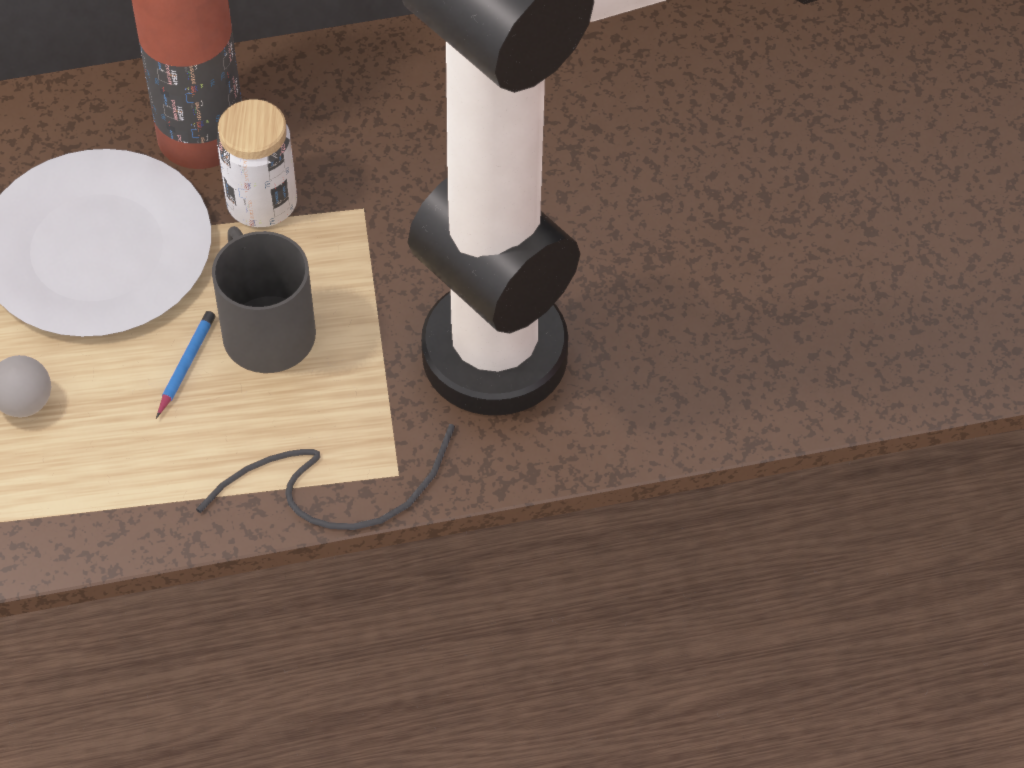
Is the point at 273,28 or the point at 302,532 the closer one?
the point at 302,532

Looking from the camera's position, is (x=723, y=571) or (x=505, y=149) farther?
(x=723, y=571)

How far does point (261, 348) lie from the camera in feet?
7.881

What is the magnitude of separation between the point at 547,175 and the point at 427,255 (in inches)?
12.05

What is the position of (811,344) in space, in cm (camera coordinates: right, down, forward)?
(28.1, -3.7, 245.5)

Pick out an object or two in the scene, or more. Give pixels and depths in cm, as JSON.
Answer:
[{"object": "ball", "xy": [23, 386], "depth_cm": 236.8}]

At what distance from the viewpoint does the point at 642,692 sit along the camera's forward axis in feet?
10.853

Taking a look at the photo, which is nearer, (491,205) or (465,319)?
(491,205)

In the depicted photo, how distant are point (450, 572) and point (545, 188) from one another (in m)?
0.960

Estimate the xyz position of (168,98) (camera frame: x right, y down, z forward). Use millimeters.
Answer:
(-326, -271, 2484)

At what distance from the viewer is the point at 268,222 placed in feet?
8.259

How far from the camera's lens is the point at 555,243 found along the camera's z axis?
2.252 meters

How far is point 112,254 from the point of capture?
2.507 metres

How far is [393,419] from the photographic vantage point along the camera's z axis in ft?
7.905

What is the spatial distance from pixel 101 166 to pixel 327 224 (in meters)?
0.231

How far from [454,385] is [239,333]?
0.663 ft

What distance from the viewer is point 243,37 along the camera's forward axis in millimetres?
2840

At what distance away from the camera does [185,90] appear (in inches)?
97.17
